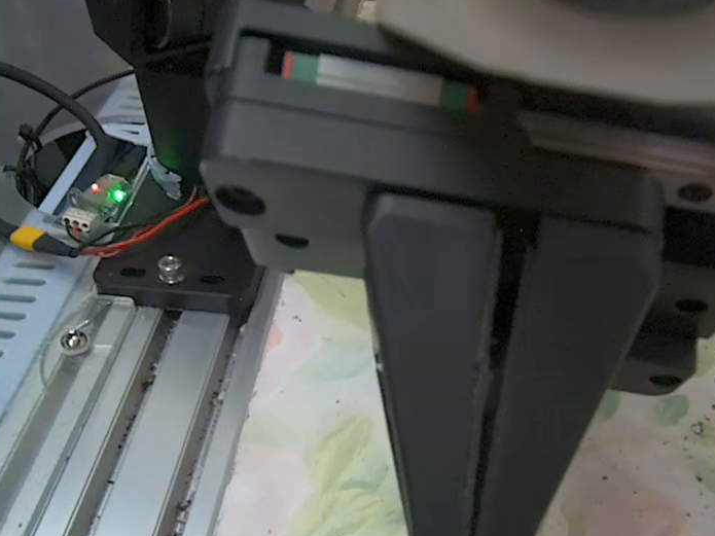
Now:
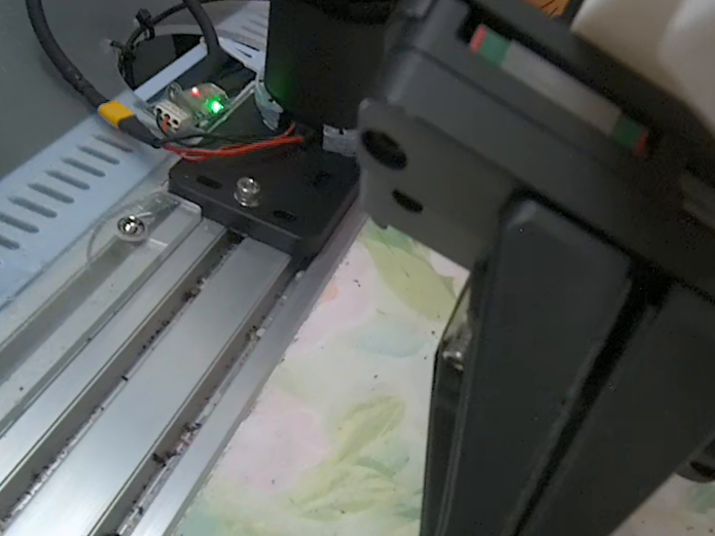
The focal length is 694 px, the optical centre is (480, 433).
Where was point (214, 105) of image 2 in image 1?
[117, 194]
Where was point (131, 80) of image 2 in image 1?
[33, 198]
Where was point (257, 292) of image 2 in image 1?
[208, 360]
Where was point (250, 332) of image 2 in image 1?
[212, 399]
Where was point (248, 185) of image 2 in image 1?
[169, 263]
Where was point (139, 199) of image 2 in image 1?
[74, 310]
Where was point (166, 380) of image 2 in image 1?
[147, 471]
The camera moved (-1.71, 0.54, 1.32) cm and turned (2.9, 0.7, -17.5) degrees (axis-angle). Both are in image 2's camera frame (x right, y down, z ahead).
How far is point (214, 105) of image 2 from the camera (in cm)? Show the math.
Same point in image 1: (117, 194)
Lens distortion: small, but non-square pixels can throw off triangulation
Depth by eye ≈ 34.1 cm
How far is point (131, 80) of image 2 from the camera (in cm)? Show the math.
Same point in image 1: (33, 198)
Lens distortion: small, but non-square pixels can throw off triangulation
Depth by eye ≈ 34.3 cm
